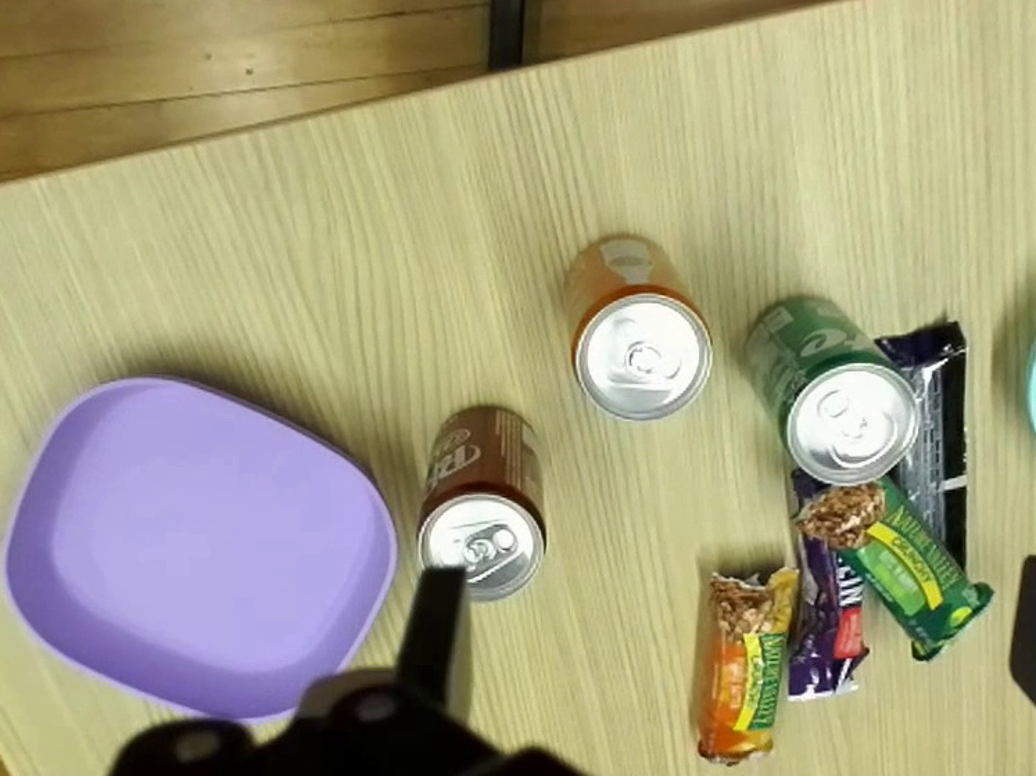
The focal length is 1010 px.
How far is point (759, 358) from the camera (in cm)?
46.9
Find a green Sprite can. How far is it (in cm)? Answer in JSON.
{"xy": [836, 392], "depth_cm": 41.2}
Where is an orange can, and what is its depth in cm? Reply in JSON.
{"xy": [638, 323], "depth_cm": 39.9}
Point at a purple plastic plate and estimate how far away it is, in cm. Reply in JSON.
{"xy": [201, 535], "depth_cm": 54.3}
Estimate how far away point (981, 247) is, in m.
0.491
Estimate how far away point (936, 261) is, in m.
0.494
